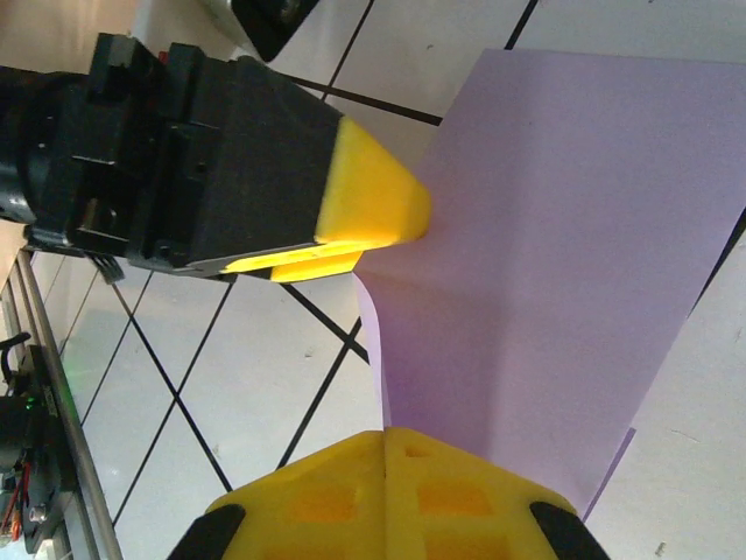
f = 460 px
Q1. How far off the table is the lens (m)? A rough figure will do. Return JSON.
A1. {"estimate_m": 0.15}

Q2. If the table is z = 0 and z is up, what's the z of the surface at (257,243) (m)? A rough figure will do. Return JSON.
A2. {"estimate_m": 0.08}

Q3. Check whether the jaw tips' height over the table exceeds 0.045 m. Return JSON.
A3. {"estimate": true}

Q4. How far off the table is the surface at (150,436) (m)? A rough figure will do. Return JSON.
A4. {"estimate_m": 0.00}

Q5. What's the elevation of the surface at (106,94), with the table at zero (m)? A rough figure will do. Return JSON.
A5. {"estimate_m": 0.11}

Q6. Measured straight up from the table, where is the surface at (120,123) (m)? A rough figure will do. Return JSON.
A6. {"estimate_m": 0.11}

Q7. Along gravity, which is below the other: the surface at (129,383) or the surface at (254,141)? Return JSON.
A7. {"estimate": "surface at (129,383)"}

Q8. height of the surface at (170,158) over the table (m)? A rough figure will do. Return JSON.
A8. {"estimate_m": 0.09}

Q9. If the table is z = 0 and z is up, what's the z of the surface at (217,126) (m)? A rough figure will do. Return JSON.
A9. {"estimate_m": 0.09}

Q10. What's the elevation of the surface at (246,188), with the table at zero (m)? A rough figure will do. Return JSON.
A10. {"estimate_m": 0.08}

